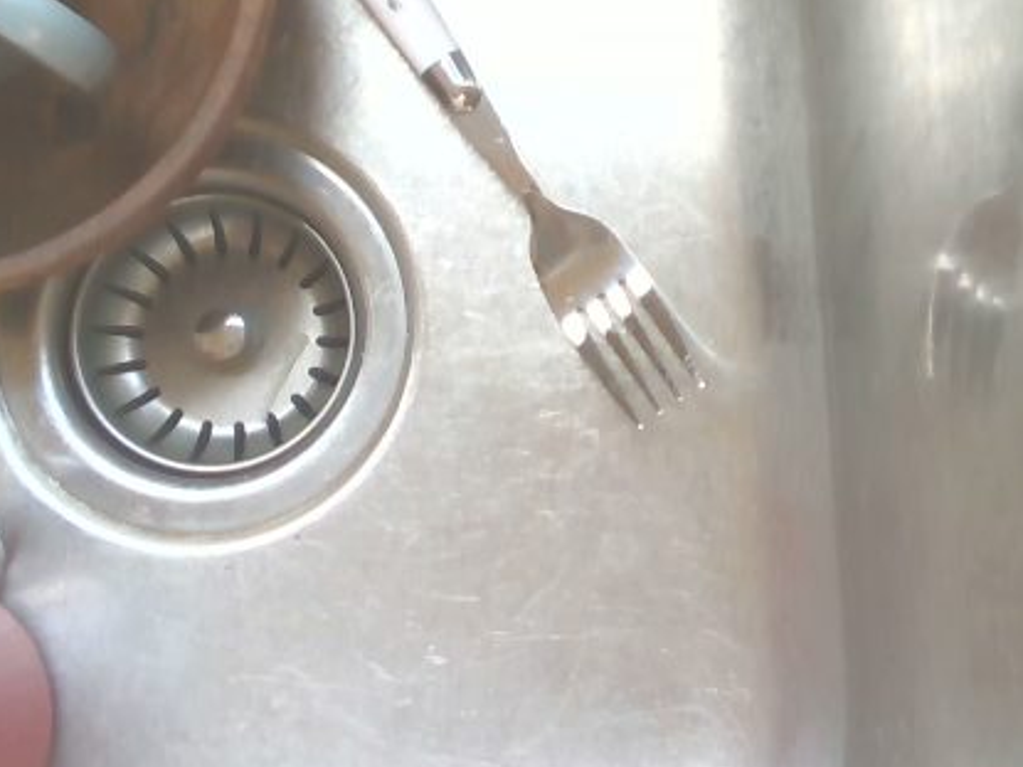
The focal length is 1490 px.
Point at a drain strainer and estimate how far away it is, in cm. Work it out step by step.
Position in the image: (215, 331)
Edges: (104, 425), (332, 252)
Apparent size = sqrt((332 - 104)**2 + (425 - 252)**2) = 286 px
Real size ~ 7.8 cm
Distance = focal length * real size / apparent size = 1490 * 7.8 / 286 = 40.6 cm
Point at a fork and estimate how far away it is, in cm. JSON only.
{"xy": [597, 287], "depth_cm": 40.3}
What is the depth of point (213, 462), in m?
0.413
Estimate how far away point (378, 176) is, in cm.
41.0
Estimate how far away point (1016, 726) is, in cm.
26.4
